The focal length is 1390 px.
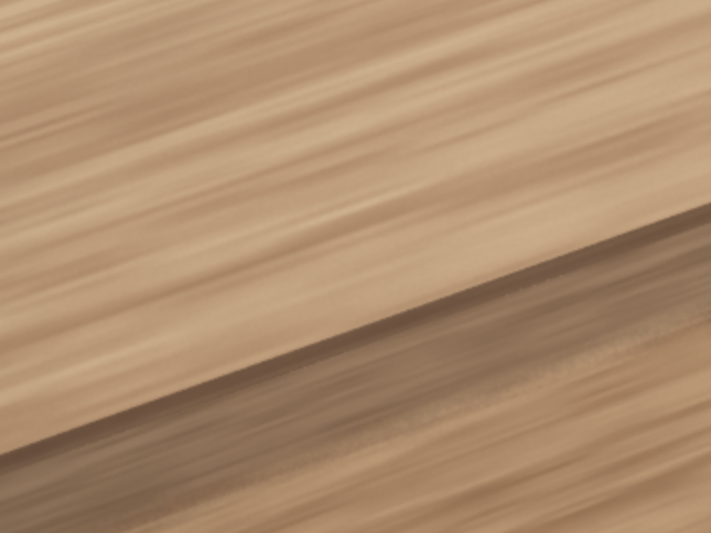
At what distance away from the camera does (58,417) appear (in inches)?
8.43

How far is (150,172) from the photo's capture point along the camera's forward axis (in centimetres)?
24.2

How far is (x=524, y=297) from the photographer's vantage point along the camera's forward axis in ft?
1.373

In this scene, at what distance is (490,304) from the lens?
1.373ft

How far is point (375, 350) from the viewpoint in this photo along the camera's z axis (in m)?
0.414

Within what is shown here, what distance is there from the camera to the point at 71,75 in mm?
259

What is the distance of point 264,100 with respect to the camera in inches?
9.81

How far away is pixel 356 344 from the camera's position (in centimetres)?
22.1
